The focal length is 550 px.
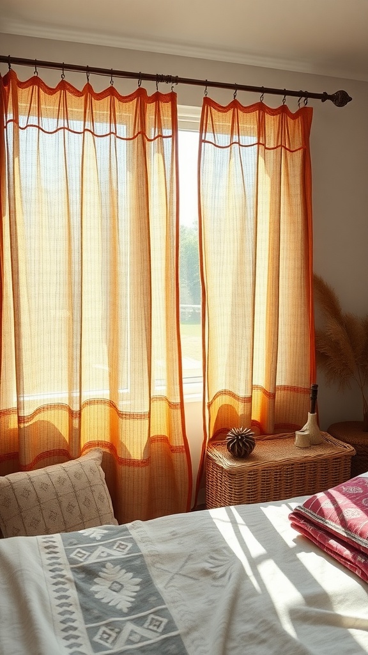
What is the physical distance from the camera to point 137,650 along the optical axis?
125 centimetres

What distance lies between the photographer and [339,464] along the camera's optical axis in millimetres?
2770

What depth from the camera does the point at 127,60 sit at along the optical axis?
278cm

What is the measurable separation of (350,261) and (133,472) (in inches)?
70.3

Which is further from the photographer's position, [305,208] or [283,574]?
[305,208]

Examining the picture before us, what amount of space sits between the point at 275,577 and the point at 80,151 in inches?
78.7

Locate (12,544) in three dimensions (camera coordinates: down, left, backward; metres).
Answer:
(0.65, 0.51, -1.67)

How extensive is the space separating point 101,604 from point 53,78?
2294mm

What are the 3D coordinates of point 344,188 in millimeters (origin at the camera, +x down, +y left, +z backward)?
(-823, -947, -3285)

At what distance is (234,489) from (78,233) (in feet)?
4.60

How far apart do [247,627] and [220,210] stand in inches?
80.2

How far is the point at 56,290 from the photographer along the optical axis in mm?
2613

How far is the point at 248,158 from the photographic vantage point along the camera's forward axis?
9.49ft

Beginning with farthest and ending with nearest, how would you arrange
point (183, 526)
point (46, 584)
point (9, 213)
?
point (9, 213) → point (183, 526) → point (46, 584)

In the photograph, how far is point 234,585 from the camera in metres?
1.47

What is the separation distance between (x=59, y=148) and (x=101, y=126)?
0.76 feet

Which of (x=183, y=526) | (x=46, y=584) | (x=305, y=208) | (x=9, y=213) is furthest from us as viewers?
(x=305, y=208)

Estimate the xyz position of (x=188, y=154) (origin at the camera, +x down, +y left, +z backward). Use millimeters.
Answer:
(-934, -22, -2998)

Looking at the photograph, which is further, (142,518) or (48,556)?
(142,518)

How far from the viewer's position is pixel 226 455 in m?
2.73

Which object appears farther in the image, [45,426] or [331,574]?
[45,426]

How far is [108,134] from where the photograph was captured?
2.63 m

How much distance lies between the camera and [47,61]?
2.58m
